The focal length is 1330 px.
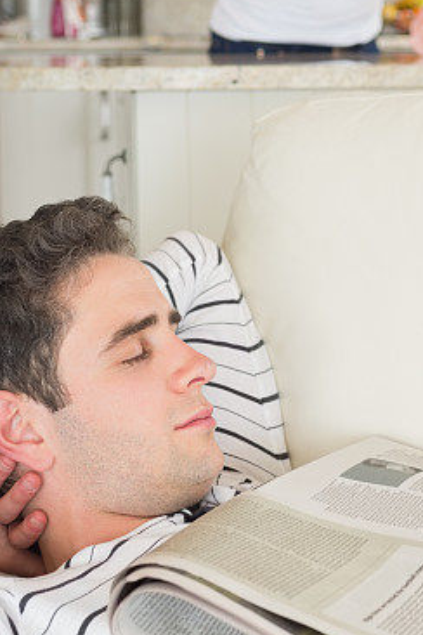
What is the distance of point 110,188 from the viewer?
94.6 inches

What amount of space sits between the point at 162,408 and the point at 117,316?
0.09m

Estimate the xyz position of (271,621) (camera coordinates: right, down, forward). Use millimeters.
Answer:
(39, 195, 862)

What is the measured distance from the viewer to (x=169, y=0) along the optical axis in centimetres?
481

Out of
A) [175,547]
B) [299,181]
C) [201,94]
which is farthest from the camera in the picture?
[201,94]

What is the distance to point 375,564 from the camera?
3.25 ft

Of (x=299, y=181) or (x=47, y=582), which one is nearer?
(x=47, y=582)

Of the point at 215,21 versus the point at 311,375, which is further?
the point at 215,21

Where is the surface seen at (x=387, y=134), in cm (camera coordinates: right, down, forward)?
(18, -19, 137)

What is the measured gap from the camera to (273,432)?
4.51 feet

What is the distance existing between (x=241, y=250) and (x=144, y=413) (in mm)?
347

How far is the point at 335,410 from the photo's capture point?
1.34 metres

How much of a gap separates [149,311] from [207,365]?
0.07 m

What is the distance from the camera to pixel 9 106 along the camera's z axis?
13.1ft

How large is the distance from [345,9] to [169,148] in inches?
28.4

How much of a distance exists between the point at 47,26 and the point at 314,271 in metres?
3.30

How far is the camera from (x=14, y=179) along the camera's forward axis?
400 centimetres

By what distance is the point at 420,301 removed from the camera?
1318 millimetres

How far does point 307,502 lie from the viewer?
1130 millimetres

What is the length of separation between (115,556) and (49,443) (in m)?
0.12

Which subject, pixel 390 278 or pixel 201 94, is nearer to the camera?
pixel 390 278

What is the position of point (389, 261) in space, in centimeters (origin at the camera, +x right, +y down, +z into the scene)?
(18, -6, 133)

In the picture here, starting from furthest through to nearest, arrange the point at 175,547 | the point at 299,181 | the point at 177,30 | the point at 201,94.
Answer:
the point at 177,30
the point at 201,94
the point at 299,181
the point at 175,547
